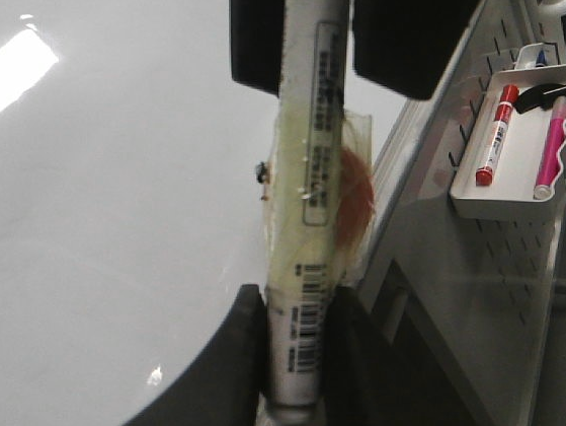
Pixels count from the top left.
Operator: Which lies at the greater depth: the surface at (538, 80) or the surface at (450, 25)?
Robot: the surface at (538, 80)
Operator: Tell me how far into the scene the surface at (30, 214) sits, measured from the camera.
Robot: 21 cm
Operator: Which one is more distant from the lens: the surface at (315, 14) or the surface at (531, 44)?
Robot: the surface at (531, 44)
